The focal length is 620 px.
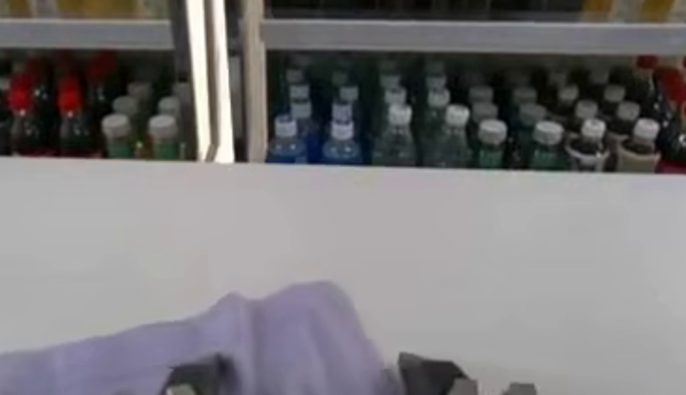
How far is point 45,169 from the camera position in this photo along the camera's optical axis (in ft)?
1.08

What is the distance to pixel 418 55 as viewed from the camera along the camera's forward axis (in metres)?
1.09

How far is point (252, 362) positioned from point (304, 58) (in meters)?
0.91

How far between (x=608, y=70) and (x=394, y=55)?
1.184 feet

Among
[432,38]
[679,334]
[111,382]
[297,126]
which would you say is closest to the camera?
[111,382]

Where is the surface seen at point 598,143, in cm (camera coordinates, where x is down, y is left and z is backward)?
(-7.5, -35.7, -90.2)

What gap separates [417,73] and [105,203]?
811mm

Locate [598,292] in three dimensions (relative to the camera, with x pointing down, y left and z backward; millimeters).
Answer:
(40, -106, -265)

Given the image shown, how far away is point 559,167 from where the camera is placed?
0.94 meters

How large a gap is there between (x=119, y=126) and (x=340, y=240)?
2.318ft

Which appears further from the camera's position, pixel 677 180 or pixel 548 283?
pixel 677 180

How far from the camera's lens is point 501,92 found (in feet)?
3.44

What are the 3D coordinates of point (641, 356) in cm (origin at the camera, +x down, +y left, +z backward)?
(5.9, -11.1, -23.4)

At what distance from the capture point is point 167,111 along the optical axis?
93.8 centimetres

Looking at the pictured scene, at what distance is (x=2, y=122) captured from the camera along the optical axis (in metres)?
0.91

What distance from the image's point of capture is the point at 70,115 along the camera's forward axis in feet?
2.92

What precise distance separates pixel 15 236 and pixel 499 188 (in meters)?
0.24

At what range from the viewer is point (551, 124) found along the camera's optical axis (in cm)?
91.9

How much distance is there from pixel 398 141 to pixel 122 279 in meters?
0.68

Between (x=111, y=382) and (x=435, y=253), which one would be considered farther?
(x=435, y=253)

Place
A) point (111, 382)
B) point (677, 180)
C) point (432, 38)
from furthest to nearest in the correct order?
point (432, 38)
point (677, 180)
point (111, 382)

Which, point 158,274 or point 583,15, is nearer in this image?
point 158,274

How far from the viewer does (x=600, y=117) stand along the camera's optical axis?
97.5cm
